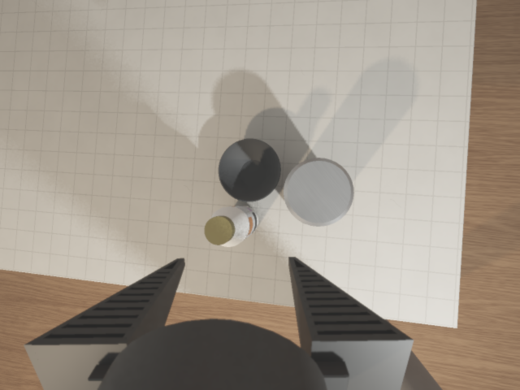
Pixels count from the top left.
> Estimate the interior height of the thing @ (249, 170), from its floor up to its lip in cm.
around 3.7 centimetres
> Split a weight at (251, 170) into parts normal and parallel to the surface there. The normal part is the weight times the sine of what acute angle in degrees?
around 90 deg
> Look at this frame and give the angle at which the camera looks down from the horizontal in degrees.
around 82 deg
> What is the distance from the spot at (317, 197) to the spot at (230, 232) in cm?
around 9.8 centimetres
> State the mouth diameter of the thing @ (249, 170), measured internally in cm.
around 8.5 centimetres
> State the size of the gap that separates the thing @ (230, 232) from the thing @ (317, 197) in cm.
around 5.0 centimetres
